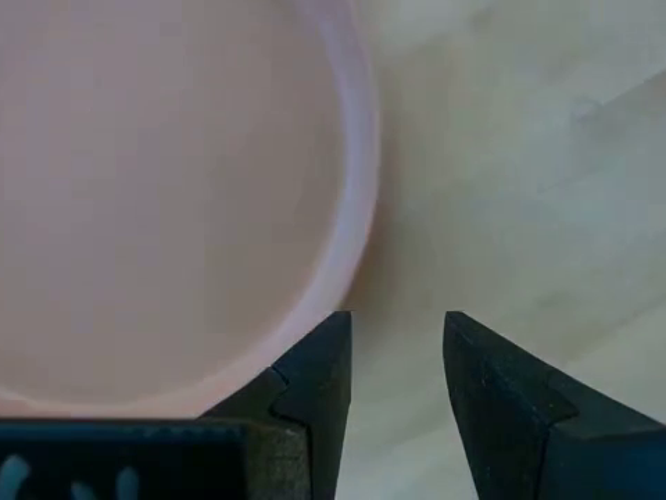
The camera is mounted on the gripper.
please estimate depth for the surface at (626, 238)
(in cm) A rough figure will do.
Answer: Close to 14 cm.
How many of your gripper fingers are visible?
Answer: Two of my gripper fingers are visible.
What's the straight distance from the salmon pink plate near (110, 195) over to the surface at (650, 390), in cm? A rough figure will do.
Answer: Estimated: 19 cm.
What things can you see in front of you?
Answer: I can see part of a round pink plate, a pale surface with a wood-like look, and my dark gripper fingers.
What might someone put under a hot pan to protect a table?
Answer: A trivet.
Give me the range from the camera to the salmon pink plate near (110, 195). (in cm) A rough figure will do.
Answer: Roughly 15 cm.
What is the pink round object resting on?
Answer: A pale wooden-looking surface.
